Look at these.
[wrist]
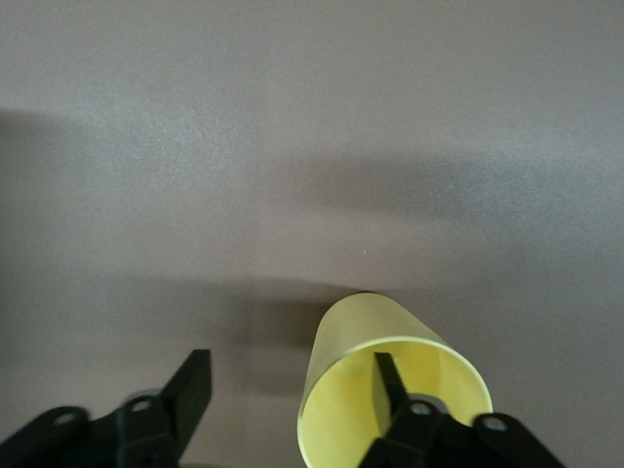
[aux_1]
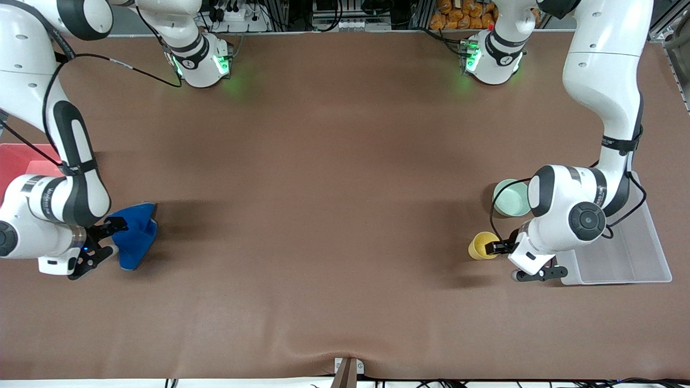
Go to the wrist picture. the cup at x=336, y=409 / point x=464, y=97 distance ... 7 in
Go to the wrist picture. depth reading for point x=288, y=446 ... 9 in
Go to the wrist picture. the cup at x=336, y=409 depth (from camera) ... 8 in
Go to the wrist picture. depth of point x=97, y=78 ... 8 in
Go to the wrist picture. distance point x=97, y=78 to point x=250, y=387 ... 8 in
